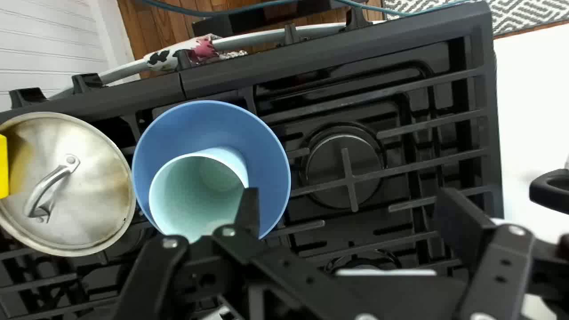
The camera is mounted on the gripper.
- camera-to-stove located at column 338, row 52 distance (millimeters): 389
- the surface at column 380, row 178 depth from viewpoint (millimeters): 428
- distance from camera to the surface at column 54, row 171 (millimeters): 387
